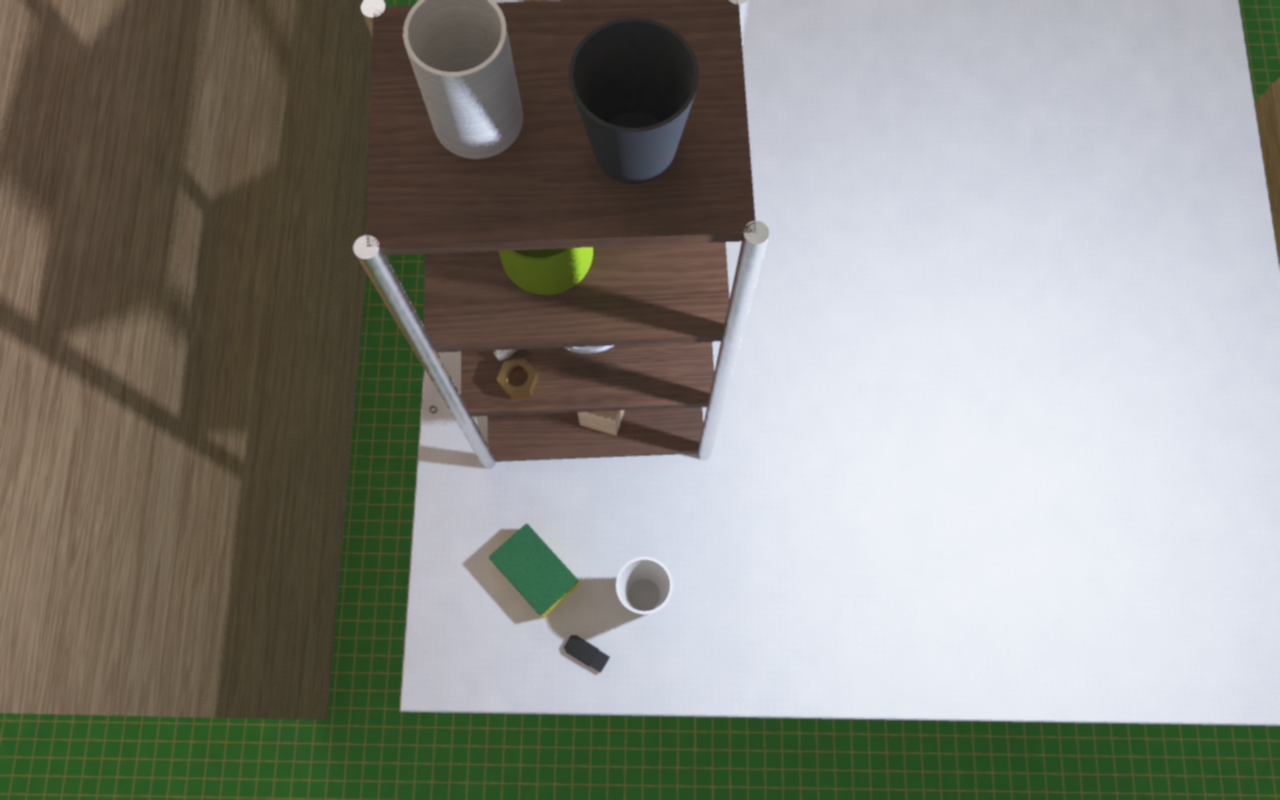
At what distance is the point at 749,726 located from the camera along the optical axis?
2.28m

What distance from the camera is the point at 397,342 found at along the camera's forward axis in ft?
8.24

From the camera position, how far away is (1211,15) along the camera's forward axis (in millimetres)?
1666

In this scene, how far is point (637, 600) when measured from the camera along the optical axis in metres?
1.42

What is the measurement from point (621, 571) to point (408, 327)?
1.610 ft

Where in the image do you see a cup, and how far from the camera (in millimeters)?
(634, 93), 822 millimeters

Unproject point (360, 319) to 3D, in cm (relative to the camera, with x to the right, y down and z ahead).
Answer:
(-62.1, -17.9, 251.1)

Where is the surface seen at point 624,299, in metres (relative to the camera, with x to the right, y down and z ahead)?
(-0.014, -0.093, 1.045)

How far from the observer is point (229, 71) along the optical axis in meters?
1.71

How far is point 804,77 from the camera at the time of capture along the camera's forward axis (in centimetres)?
163.7

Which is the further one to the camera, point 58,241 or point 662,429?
point 662,429

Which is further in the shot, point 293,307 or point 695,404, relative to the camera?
point 293,307

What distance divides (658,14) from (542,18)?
0.293 feet

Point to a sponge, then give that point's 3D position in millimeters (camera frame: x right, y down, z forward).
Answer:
(534, 570), at (-131, 211, 1400)

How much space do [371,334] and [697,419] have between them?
125.0cm

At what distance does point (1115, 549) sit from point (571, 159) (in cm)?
97.1

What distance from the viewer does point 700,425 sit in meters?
1.48

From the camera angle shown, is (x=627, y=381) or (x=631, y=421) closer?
(x=627, y=381)

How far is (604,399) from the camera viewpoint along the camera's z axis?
1252 millimetres
